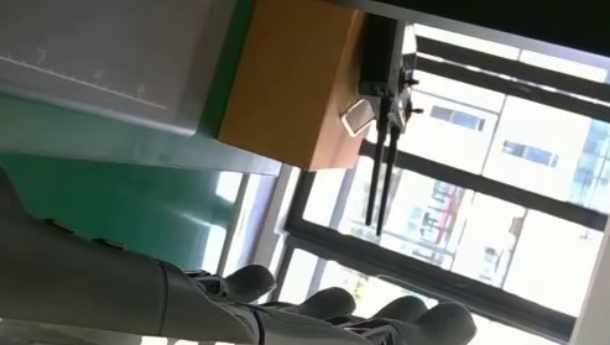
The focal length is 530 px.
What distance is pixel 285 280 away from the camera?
3.07 m

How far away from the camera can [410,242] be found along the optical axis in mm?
2954

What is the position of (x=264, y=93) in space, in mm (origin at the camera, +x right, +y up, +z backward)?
(-45, 88, -597)

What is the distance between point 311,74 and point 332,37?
0.05m

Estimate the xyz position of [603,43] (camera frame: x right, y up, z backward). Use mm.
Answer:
(214, 92, -368)

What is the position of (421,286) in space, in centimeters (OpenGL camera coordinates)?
(63.7, -62.0, -288.0)

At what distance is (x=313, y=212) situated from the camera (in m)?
2.98

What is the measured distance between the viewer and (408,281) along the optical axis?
114.17 inches

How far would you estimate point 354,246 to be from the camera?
294.2 cm

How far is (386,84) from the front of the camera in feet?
1.93

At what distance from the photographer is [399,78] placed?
606 millimetres

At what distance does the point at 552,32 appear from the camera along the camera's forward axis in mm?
379

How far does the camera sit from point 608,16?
367 mm
